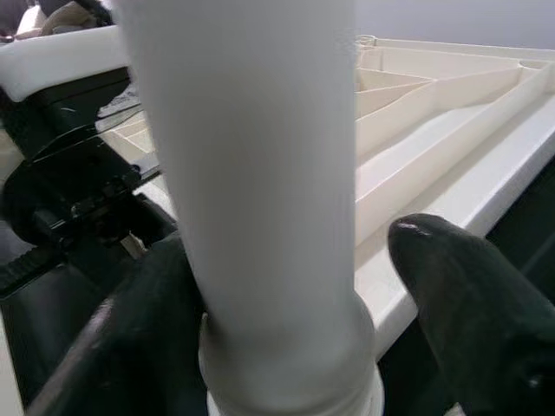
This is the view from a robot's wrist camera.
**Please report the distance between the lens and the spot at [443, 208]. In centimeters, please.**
19.6

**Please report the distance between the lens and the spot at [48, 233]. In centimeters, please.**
11.9

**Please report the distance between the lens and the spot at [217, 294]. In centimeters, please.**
6.8

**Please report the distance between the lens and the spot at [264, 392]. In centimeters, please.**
7.4

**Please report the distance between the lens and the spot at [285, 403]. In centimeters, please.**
7.3

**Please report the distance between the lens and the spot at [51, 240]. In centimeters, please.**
12.2

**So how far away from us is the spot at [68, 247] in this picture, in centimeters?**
12.3

